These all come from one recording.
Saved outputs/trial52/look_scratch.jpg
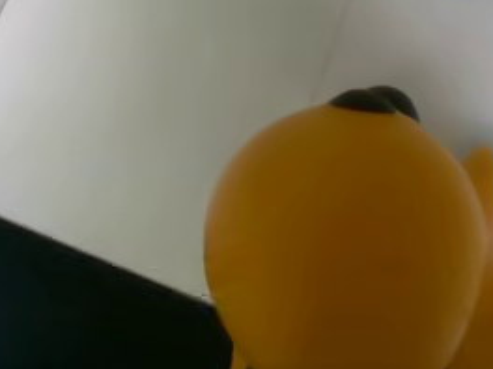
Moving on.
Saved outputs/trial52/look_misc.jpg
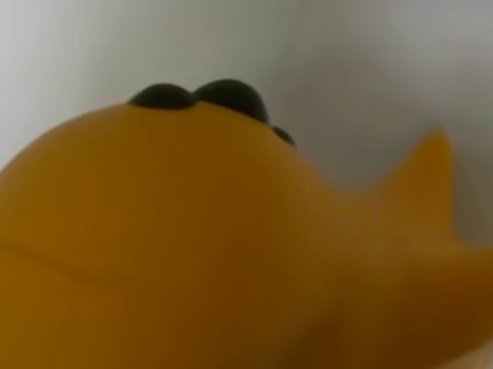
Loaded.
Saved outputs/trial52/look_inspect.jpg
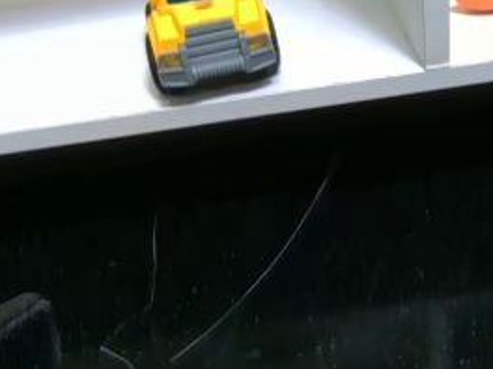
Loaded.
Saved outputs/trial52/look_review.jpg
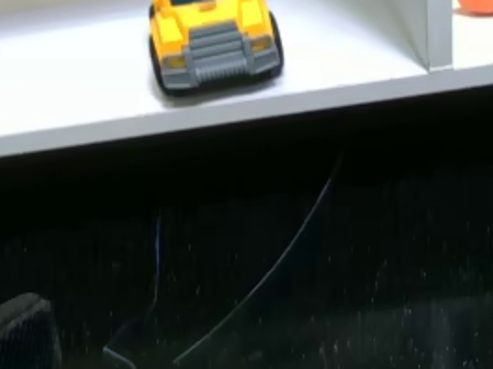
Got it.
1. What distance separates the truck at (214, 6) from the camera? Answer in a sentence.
The camera sees the truck at (214, 6) at a depth of 0.29 meters.
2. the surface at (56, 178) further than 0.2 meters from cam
yes
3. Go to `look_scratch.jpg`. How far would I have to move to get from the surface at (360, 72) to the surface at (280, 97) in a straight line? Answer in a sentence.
distance from the surface at (360, 72) to the surface at (280, 97) is roughly 0.03 meters
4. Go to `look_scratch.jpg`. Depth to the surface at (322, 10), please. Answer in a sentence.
The range from the camera to the surface at (322, 10) is 0.23 meters.
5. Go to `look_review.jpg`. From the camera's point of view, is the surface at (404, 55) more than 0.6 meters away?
no
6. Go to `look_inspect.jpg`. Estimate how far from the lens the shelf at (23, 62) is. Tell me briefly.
The shelf at (23, 62) sits 0.38 meters from the camera.
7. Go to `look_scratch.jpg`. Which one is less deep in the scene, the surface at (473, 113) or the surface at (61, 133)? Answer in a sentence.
Weighing the surface at (473, 113) against the surface at (61, 133) for camera distance, the nearer is the surface at (473, 113).
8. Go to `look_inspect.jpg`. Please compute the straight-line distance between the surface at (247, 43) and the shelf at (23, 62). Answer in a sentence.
The actual distance between the surface at (247, 43) and the shelf at (23, 62) is close to 0.16 meters.
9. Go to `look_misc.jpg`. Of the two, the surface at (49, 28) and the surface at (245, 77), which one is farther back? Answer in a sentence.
Seen from the camera, of the surface at (49, 28) and the surface at (245, 77) the further one is the surface at (49, 28).
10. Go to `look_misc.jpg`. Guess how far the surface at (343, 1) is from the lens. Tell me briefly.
The depth at the surface at (343, 1) is 0.21 meters.
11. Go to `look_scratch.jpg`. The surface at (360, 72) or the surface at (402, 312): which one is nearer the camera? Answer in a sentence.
Measured from the camera, the closer of the surface at (360, 72) and the surface at (402, 312) is the surface at (402, 312).
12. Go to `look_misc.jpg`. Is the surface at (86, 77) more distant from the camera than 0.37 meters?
no
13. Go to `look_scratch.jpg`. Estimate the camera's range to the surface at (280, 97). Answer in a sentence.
The surface at (280, 97) appears at a camera distance of 0.22 meters.
